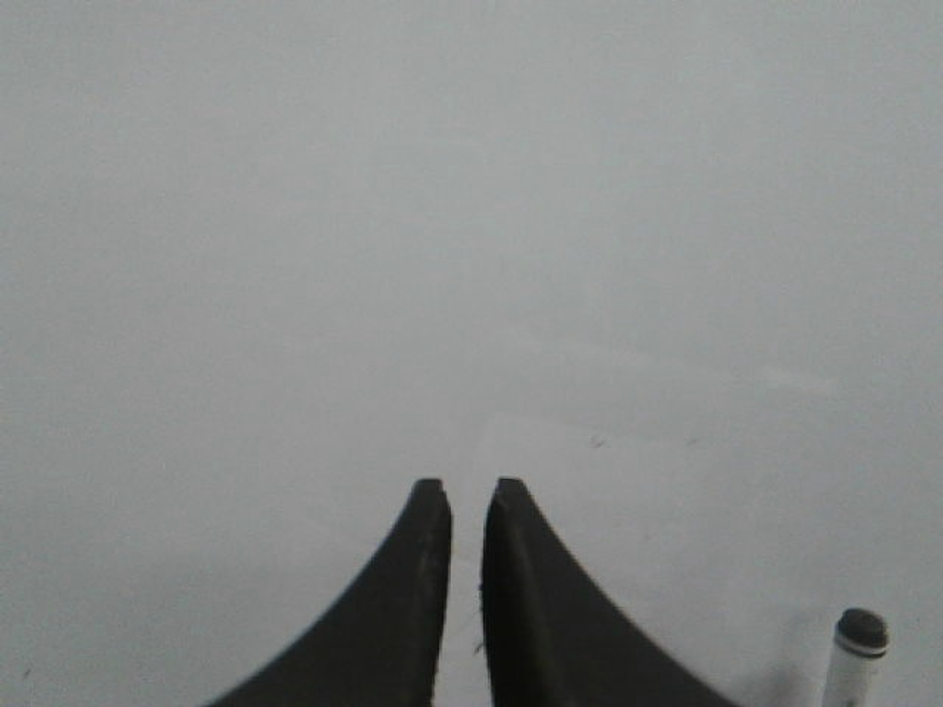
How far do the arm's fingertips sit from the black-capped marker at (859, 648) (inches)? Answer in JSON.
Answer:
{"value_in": 7.1}
